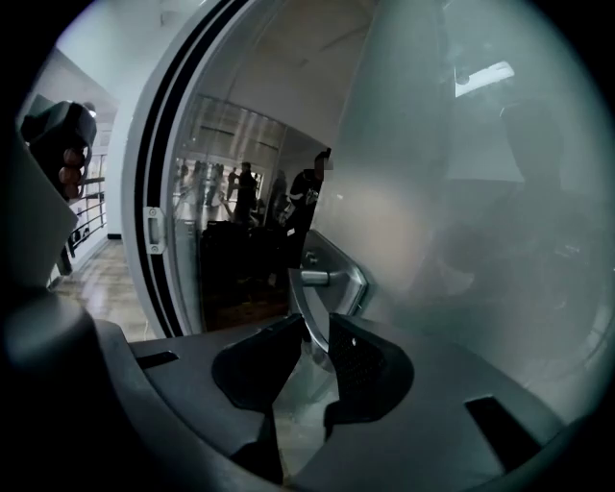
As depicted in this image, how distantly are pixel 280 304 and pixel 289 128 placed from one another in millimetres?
3027

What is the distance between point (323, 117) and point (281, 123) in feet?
3.245

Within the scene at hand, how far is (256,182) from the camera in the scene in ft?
8.521

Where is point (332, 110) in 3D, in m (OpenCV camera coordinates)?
(0.488, -3.012, 2.542)

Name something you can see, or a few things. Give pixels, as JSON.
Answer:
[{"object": "door handle", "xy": [321, 279]}]

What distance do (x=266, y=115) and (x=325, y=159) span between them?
1852 millimetres

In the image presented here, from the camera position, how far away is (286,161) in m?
2.689

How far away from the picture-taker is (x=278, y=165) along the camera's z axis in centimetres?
264.9

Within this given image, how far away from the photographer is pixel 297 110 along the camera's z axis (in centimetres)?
220.8

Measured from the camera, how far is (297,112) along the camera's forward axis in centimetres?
224.0

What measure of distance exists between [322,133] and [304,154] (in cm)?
66.9

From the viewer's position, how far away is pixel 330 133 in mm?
2809

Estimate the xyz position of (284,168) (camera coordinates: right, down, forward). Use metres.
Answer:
(-0.537, -1.550, 2.746)

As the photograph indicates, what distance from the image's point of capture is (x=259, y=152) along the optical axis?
2364 millimetres

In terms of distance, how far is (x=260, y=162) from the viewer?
8.103 feet
